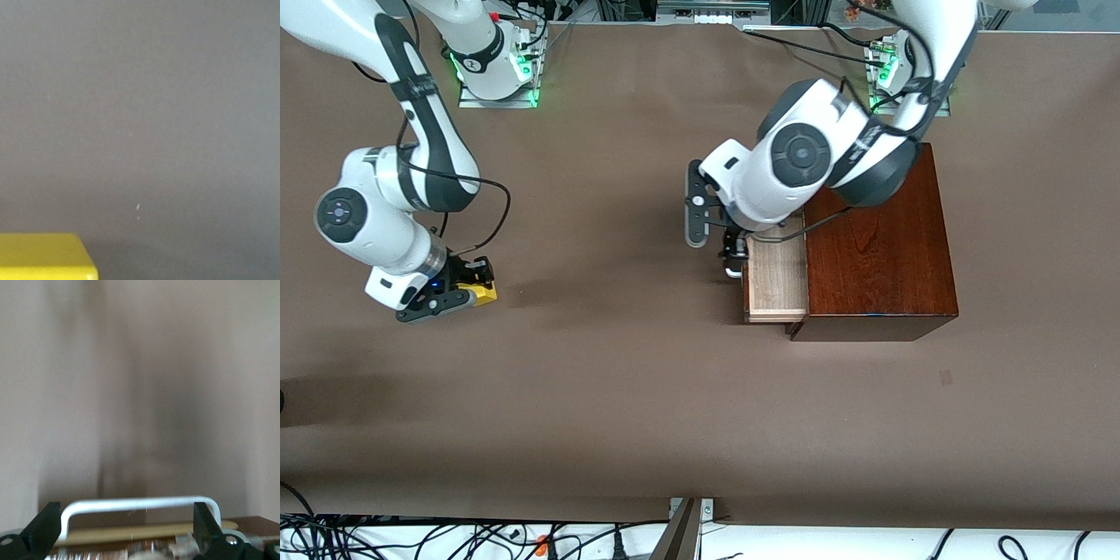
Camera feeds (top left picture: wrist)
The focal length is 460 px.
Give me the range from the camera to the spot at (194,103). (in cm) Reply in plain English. The z-distance from the camera to the spot at (194,103) is 24.2 cm.
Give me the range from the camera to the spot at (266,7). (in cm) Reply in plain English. The z-distance from the camera to the spot at (266,7) is 24.2 cm.
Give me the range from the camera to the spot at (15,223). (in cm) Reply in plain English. The z-distance from the camera to the spot at (15,223) is 23.5 cm.
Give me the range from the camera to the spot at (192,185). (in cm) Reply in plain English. The z-distance from the camera to the spot at (192,185) is 24.7 cm.
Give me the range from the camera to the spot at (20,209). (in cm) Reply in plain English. The z-distance from the camera to the spot at (20,209) is 23.5 cm.
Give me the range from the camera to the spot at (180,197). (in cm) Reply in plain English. The z-distance from the camera to the spot at (180,197) is 24.7 cm.
